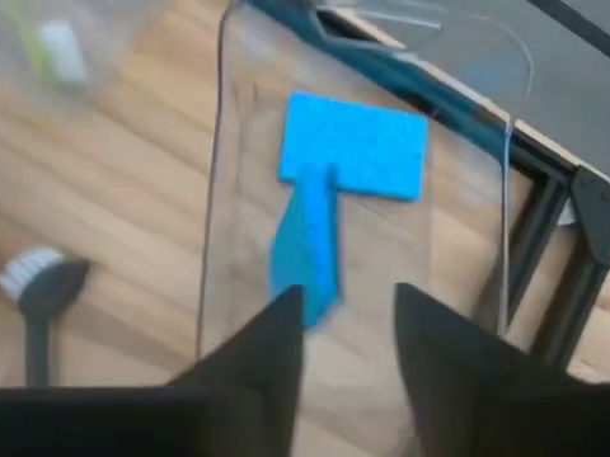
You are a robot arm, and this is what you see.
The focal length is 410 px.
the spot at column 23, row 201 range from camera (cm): 28.3
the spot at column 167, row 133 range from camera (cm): 30.0
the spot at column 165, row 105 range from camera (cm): 30.2
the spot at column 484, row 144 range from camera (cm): 32.3
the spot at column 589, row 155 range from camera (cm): 129.5
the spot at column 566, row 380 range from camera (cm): 6.1
